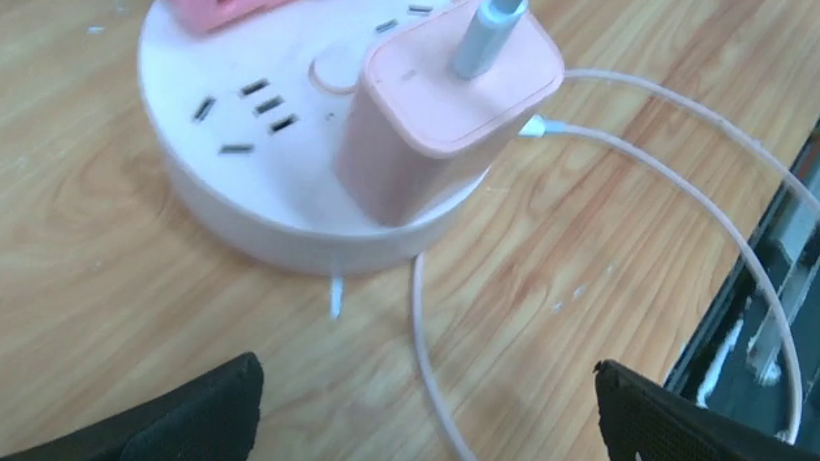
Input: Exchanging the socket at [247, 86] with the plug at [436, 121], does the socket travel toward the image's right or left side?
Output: right
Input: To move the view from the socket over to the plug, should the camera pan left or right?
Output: right
